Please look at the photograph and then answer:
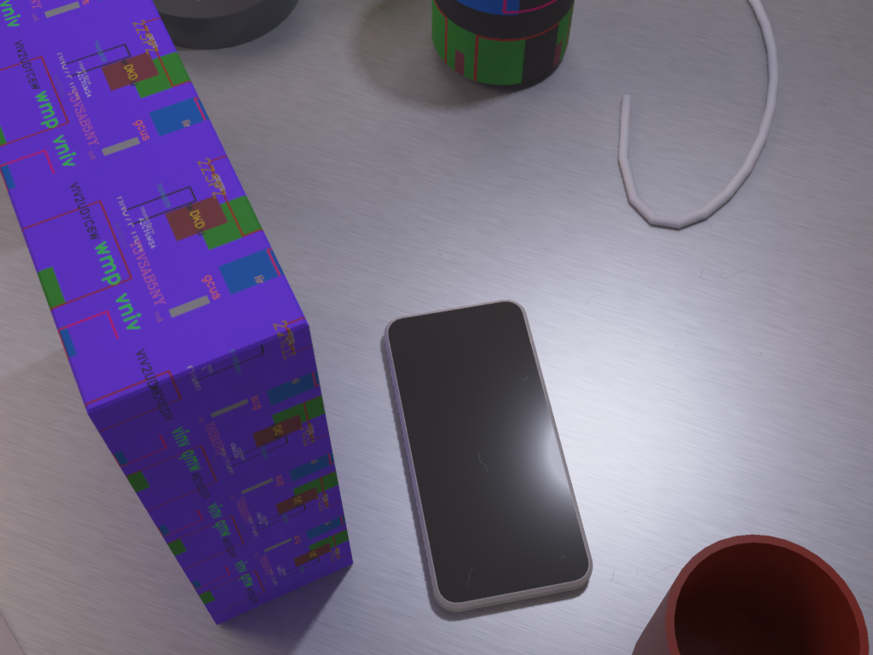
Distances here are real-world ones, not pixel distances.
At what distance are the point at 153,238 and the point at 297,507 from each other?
129mm

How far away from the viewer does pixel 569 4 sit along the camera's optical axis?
587 millimetres

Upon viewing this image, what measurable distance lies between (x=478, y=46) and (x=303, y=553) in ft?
0.919

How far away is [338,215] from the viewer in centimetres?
57.7

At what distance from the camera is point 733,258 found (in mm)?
566

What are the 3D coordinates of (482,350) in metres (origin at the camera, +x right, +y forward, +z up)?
(0.021, 0.531, -0.010)

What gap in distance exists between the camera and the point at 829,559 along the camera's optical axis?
491 mm

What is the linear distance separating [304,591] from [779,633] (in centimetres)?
19.5

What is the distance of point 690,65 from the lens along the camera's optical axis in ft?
2.056

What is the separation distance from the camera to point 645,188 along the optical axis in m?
0.586

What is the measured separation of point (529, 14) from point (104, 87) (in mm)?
277

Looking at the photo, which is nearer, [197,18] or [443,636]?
[443,636]

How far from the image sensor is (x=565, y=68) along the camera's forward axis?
0.625 meters

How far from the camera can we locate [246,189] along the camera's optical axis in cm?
58.4

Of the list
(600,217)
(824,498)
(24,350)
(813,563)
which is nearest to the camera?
(813,563)

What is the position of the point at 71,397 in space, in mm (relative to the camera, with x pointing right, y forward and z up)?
(-167, 527, -32)

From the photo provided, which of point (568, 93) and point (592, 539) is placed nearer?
point (592, 539)

